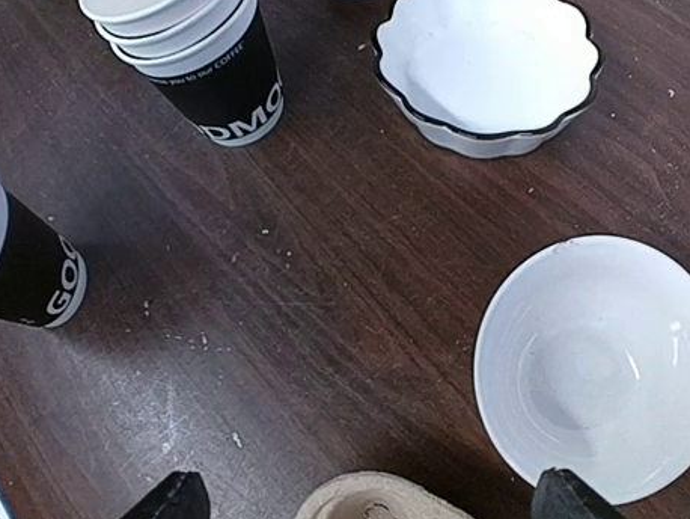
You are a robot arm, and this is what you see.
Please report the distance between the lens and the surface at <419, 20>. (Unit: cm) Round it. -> about 32 cm
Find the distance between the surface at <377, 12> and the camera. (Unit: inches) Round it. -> about 14 in
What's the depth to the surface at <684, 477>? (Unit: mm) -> about 219 mm
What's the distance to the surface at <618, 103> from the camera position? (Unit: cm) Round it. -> about 30 cm
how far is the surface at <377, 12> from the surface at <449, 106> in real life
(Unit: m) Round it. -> about 0.11 m
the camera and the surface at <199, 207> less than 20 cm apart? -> no
